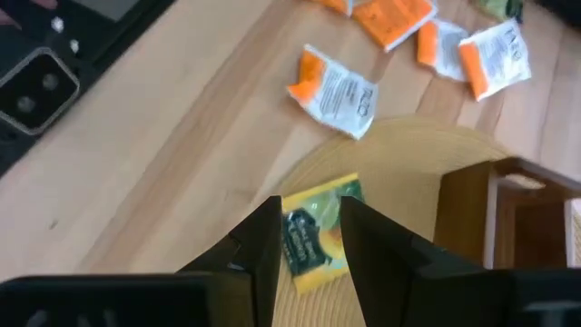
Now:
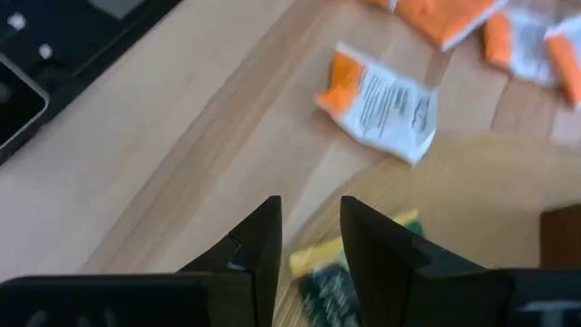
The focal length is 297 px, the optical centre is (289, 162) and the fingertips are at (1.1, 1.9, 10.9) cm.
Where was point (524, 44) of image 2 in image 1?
[445, 49]
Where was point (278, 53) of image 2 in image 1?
[257, 49]
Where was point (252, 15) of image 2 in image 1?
[236, 15]
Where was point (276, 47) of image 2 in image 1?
[256, 44]
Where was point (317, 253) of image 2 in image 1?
[287, 201]
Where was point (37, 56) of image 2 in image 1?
[70, 50]
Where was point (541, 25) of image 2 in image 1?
[458, 35]
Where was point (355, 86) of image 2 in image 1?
[317, 79]
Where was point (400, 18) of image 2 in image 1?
[355, 23]
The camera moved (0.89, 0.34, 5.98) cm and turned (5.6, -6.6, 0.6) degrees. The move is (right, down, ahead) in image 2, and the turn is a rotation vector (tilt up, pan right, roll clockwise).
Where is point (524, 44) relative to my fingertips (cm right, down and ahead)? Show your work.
In image 1: (445, 49)
Lens distortion: small
With the camera's turn undone = (445, 49) rotated by (-5.6, 6.6, -0.6) degrees = (484, 73)
Disparity in x = 484 - 524 = -40 px
Pixels from centre = 484 - 289 = 195 px
Depth = (focal length · move right - pixels from centre · move ahead) / disparity = (297 · 0.89 - 195 · 5.98) / (-40) = (264.33 - 1166.1) / (-40) = -901.77 / (-40) = 22.5 cm
Right of the camera ≈ 18.0 cm
Down from the camera ≈ -9.1 cm
From the fingertips = (right, down, depth) - fingertips = (18.0, -9.1, 22.5) - (1.1, 1.9, 10.9) = (16.9, -11.0, 11.6) cm
Between the fingers? no
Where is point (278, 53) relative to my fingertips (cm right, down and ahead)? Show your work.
In image 1: (257, 49)
Lens distortion: small
With the camera's turn undone = (257, 49) rotated by (-5.6, 6.6, -0.6) degrees = (291, 82)
Disparity in y = 82 - 53 = 29 px
Pixels from centre = 82 - 162 = -80 px
Depth = (focal length · move down - pixels from centre · move ahead) / disparity = (297 · 0.34 - (-80) · 5.98) / 29 = (100.98 - (-478.4)) / 29 = 579.38 / 29 = 20.0 cm
Right of the camera = (x - centre x) · depth / focal length = (278 - 289) · 20.0 / 297 = -0.7 cm
Down from the camera = (y - centre y) · depth / focal length = (53 - 162) · 20.0 / 297 = -7.3 cm
From the fingertips = (right, down, depth) - fingertips = (-0.7, -7.3, 20.0) - (1.1, 1.9, 10.9) = (-1.8, -9.2, 9.1) cm
Between the fingers? no
